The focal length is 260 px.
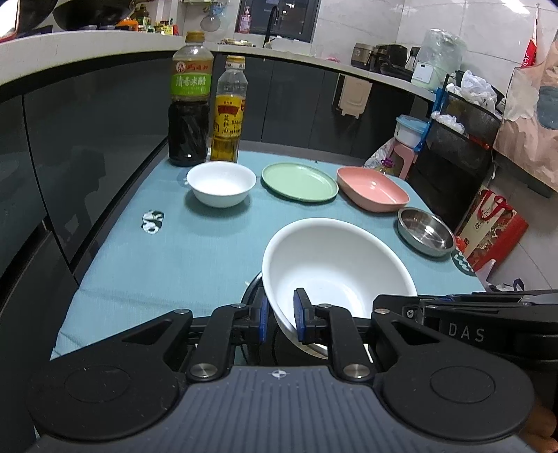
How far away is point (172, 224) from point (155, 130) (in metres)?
0.540

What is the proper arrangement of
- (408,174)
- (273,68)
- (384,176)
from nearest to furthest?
(384,176), (408,174), (273,68)

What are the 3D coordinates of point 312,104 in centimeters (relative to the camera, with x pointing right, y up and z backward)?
(22.8, 87.4, -160.2)

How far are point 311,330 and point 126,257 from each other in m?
0.263

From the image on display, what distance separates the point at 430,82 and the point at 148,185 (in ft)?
4.622

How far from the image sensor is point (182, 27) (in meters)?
1.497

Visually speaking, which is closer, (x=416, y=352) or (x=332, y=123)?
(x=416, y=352)

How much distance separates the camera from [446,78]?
89.1 cm

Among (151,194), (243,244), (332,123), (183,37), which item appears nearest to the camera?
(243,244)

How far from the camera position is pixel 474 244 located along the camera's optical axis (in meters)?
0.926

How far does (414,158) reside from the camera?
1.210 meters

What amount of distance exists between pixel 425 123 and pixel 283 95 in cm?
91.7

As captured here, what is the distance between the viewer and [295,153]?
1845 mm

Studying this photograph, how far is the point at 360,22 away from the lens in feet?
5.303

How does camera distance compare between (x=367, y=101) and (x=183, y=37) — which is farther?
(x=367, y=101)

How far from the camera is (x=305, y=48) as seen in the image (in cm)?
177.6

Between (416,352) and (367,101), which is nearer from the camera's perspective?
(416,352)

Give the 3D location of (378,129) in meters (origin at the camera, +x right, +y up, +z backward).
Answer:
(0.730, 0.764, -1.705)

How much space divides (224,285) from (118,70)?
1.590 ft

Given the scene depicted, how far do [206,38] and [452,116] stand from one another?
1825 millimetres

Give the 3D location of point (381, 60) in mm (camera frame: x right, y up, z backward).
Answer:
(653, 1101, -1300)

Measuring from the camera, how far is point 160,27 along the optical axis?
43.56 inches

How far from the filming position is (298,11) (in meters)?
1.594
